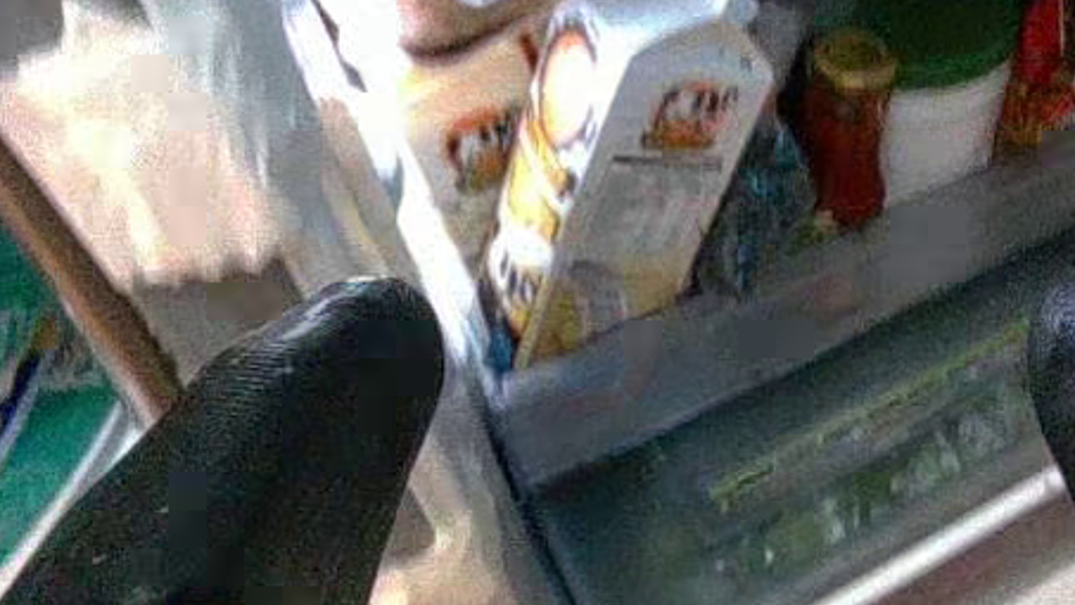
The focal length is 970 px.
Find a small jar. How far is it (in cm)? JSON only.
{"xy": [845, 122], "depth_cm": 44.3}
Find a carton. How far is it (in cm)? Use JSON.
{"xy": [618, 153], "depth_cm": 37.6}
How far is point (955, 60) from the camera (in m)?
0.462
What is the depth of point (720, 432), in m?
0.532
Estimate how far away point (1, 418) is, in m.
0.434
